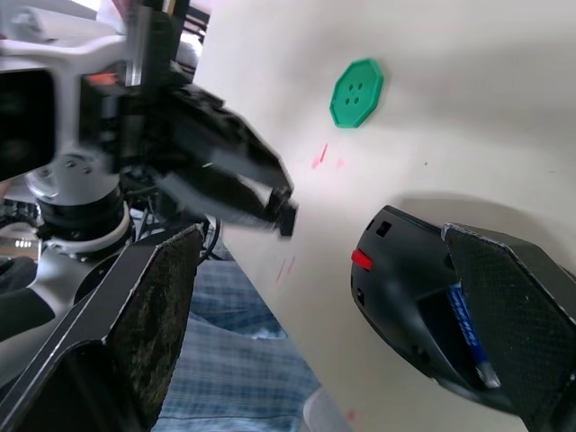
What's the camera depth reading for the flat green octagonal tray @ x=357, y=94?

Roughly 23.0 cm.

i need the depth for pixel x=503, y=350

It's 7.5 cm away.

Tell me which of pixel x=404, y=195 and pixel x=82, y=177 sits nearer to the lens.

It's pixel x=404, y=195.

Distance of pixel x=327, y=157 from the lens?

Close to 25.5 cm.

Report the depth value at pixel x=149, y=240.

Its depth is about 7.7 cm.

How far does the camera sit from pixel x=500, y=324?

It's about 7.5 cm away.

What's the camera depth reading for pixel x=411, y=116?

Approximately 19.5 cm.

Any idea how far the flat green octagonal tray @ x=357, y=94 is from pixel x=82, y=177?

Somewhere around 20.3 cm.

